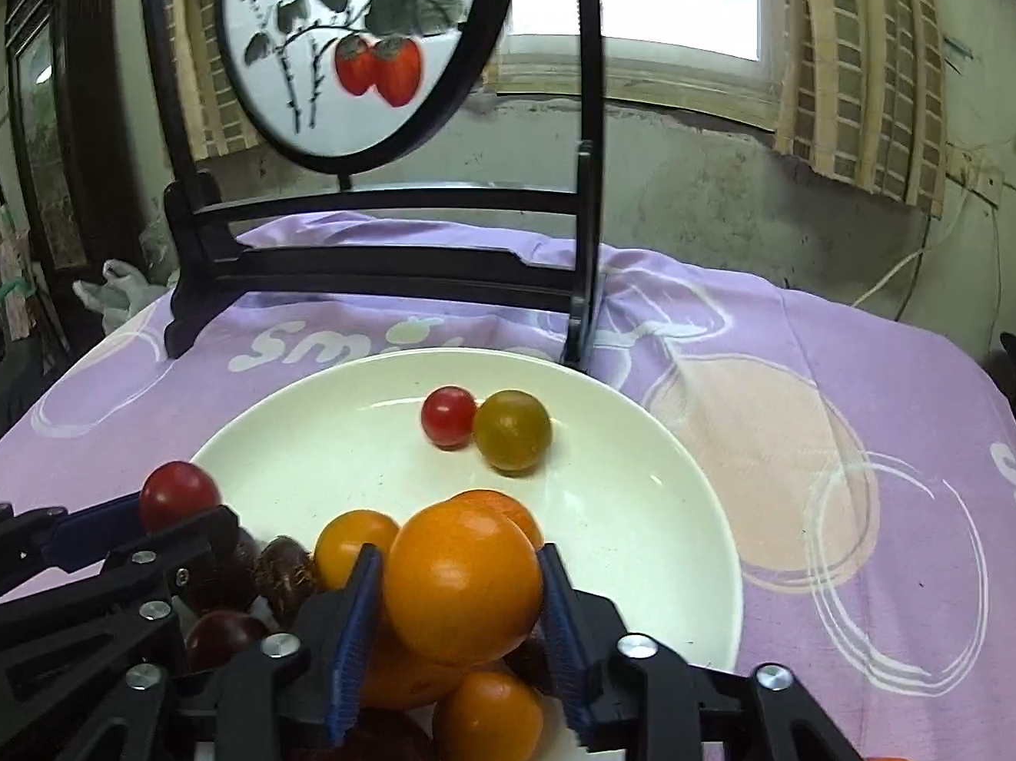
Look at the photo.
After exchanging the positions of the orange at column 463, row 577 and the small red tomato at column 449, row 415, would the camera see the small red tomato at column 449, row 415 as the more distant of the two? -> no
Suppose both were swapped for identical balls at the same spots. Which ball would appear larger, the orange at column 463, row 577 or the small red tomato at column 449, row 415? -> the orange
